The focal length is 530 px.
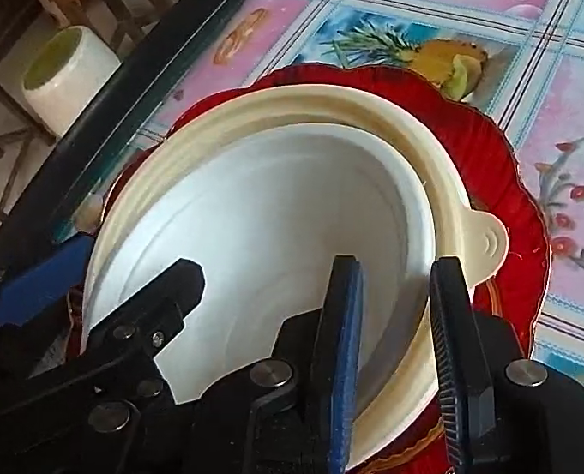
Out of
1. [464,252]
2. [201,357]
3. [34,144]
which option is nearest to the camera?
[464,252]

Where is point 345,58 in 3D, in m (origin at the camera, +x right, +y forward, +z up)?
(0.029, 0.289, 0.101)

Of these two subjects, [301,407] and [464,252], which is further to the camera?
[464,252]

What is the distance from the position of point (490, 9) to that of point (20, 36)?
9.368ft

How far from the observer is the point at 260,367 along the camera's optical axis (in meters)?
0.088

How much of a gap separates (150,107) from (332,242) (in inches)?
8.55

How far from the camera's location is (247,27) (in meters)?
0.335

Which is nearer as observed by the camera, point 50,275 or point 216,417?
point 216,417

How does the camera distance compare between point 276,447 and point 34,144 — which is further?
point 34,144

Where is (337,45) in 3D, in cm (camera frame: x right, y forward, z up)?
(2.5, 29.6, 11.2)

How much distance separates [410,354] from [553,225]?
10.9 cm

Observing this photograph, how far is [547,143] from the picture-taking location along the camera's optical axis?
8.43 inches

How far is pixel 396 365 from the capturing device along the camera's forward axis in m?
0.128

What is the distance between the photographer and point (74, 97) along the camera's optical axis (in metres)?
1.262

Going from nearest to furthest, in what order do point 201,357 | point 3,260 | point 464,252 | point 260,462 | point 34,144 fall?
1. point 260,462
2. point 464,252
3. point 201,357
4. point 3,260
5. point 34,144

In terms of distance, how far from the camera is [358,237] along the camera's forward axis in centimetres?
16.4

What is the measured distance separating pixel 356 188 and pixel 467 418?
10.1 cm

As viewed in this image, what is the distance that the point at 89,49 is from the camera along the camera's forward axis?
1266 millimetres

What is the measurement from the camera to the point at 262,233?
186 mm

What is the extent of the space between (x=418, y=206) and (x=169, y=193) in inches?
3.75

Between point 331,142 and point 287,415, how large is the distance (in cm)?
10.7

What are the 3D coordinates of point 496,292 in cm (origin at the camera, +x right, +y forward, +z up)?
(6.2, 15.3, -1.8)

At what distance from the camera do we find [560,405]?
0.069 meters
